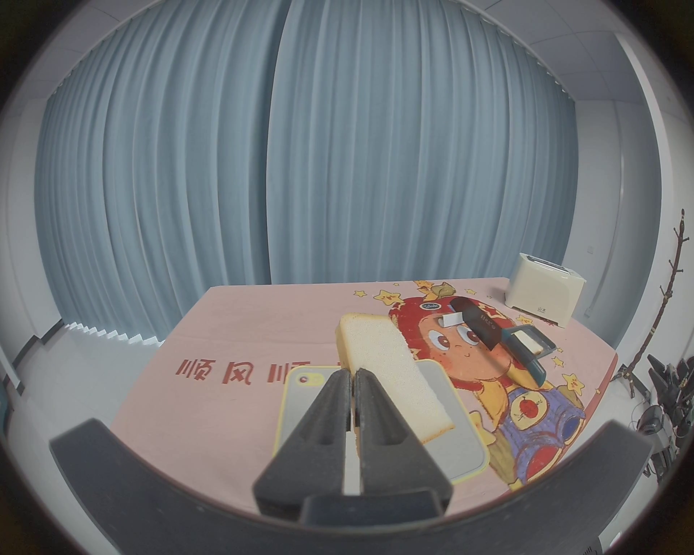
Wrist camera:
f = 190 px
<question>Where along the depth axis is the slice located at column 395, row 372, counting from the camera?</question>
<answer>approx. 9.2 cm</answer>
<question>Let me know the depth of point column 284, row 163.</question>
<answer>approx. 82.5 cm</answer>
<question>Which is closer: point column 203, row 334, point column 360, row 198?</question>
<answer>point column 203, row 334</answer>
<question>how far past point column 399, row 303 is point column 358, row 145, depth-wise</question>
<answer>approx. 35.5 cm</answer>
<question>What's the camera depth reading for point column 415, row 211?</question>
<answer>approx. 103.2 cm</answer>
<question>Let me know the depth of point column 346, row 345.</question>
<answer>approx. 9.4 cm</answer>
<question>Estimate, in the real 3D scene, the distance from point column 284, row 163 to the slice located at column 395, row 372.</question>
<answer>approx. 101.4 cm</answer>
